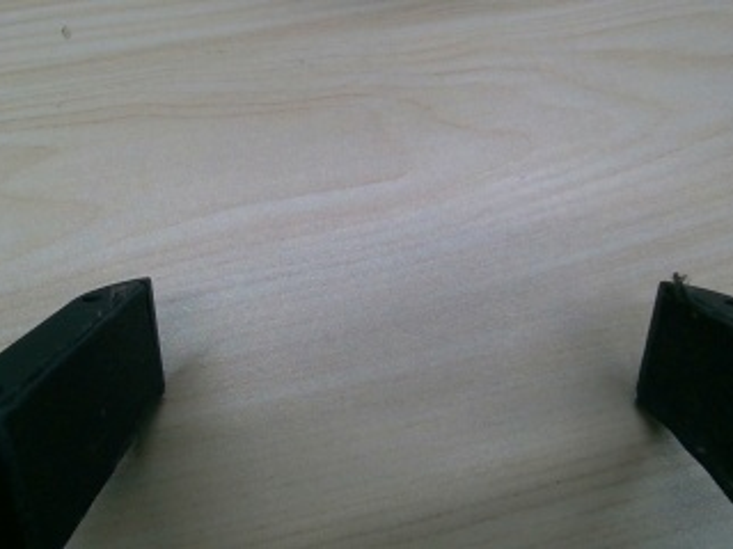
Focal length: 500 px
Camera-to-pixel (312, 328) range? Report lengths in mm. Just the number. 102
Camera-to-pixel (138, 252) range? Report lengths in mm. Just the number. 109
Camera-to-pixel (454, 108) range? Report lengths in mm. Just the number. 129
